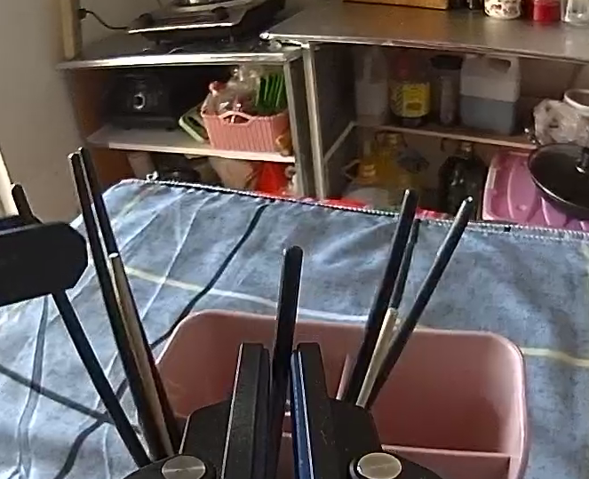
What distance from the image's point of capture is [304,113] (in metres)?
1.27

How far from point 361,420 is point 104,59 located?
1.45 m

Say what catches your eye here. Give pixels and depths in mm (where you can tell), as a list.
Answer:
- holder [446, 383]: 227 mm
- upright black chopstick [285, 301]

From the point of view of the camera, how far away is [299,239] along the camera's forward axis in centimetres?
52.6

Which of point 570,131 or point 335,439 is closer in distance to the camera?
point 335,439

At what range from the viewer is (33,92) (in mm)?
1358

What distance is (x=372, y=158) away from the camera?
5.090ft

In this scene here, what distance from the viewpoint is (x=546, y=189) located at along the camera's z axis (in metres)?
1.16

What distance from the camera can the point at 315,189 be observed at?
1.40 meters

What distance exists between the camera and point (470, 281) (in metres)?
0.45

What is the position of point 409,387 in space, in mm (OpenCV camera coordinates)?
(51, 65, 231)

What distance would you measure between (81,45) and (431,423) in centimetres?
151.6

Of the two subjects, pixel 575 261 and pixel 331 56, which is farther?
pixel 331 56

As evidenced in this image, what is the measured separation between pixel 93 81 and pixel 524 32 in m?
1.21

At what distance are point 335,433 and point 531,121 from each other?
149.3cm

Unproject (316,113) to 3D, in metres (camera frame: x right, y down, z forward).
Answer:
(0.054, -0.299, 1.277)

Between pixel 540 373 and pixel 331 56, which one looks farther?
pixel 331 56

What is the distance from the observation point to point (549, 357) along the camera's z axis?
14.50 inches
